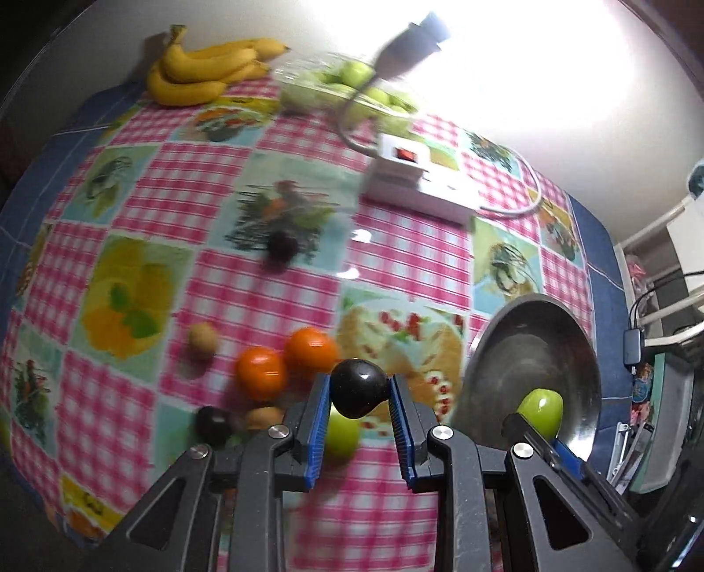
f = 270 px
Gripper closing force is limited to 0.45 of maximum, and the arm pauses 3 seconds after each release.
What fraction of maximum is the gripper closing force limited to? The closing force is limited to 0.45 of maximum.
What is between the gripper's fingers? A dark, round, shiny fruit
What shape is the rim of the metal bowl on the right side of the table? The bowl's rim is round, looking oval from this angle.
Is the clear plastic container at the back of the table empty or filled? Filled with green fruit
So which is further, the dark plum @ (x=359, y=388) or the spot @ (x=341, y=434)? The spot @ (x=341, y=434).
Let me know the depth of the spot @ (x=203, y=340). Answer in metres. About 0.156 m.
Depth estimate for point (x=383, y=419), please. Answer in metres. About 0.188 m.
